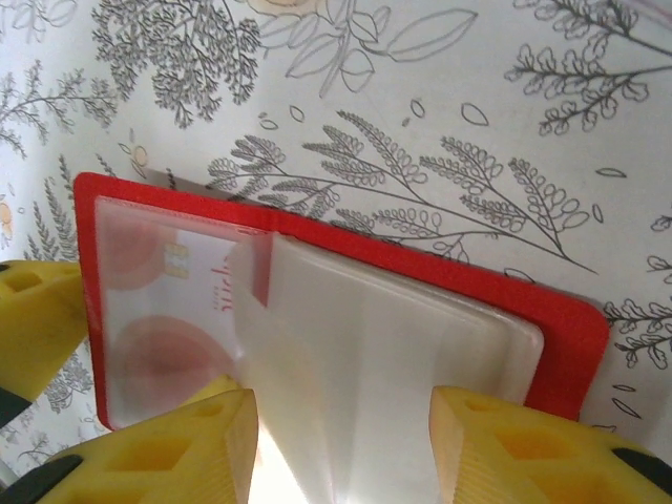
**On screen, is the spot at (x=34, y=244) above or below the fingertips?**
In the photo, the spot at (x=34, y=244) is above the fingertips.

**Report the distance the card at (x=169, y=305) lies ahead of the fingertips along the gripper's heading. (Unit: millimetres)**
That'd be 46mm.

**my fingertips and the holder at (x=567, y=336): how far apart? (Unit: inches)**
That's about 2.0in.

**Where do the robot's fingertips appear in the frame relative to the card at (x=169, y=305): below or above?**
The robot's fingertips appear below the card at (x=169, y=305) in the frame.

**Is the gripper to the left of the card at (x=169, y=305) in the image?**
no

